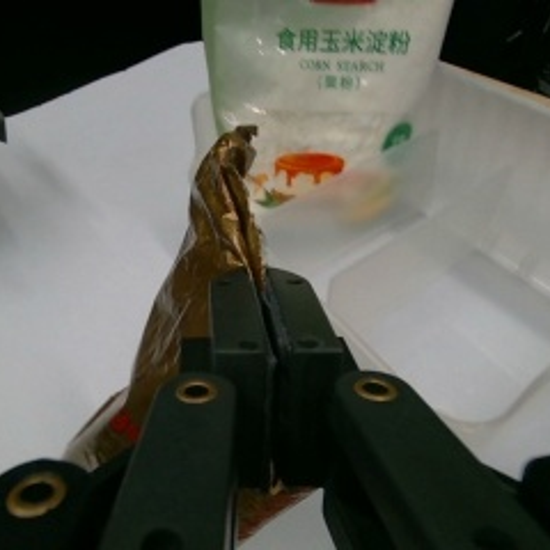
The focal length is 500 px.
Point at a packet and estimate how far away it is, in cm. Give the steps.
Location: (321, 63)
Edges: (211, 107), (409, 107)
Size in pixels = 409 − 211 = 198 px
Real size ≈ 11.1 cm
Distance = focal length × real size ÷ size in pixels = 500 × 11.1 ÷ 198 = 28.0 cm
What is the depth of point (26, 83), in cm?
110.6
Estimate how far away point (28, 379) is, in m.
0.286
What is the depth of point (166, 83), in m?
0.511
